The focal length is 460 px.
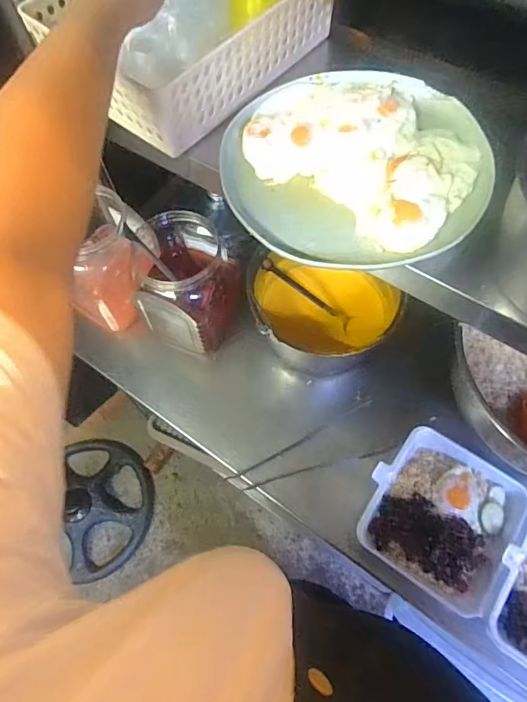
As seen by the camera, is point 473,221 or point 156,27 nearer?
point 473,221

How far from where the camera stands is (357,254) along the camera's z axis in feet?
1.377

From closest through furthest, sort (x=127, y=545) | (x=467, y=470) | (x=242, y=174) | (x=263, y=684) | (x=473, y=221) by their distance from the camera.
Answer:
1. (x=263, y=684)
2. (x=473, y=221)
3. (x=242, y=174)
4. (x=467, y=470)
5. (x=127, y=545)

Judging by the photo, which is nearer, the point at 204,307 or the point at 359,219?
the point at 359,219

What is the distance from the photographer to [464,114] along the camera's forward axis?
1.548ft

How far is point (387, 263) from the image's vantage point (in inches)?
16.23

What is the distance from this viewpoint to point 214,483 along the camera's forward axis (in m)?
1.422

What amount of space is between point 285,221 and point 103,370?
1.394 ft

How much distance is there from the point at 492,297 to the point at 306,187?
201 millimetres

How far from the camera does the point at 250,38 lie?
0.456 metres

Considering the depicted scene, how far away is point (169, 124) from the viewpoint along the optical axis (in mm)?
442

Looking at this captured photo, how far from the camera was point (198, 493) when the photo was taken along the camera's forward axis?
1415mm

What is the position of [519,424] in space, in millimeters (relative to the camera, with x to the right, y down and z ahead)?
(334, 96, 595)

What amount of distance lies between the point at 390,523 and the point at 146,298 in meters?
0.442

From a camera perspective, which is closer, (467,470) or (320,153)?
(320,153)

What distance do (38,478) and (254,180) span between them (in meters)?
0.348

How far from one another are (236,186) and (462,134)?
240 mm

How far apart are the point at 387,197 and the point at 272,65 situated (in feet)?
0.712

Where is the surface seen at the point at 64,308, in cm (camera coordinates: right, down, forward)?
(-12.3, -2.6, 28.3)

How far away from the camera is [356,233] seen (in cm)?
42.6

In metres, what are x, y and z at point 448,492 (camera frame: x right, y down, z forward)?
(0.240, 0.183, 0.589)

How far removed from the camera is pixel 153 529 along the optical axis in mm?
1360

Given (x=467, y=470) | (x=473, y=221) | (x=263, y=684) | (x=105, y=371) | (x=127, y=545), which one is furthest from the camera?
(x=127, y=545)
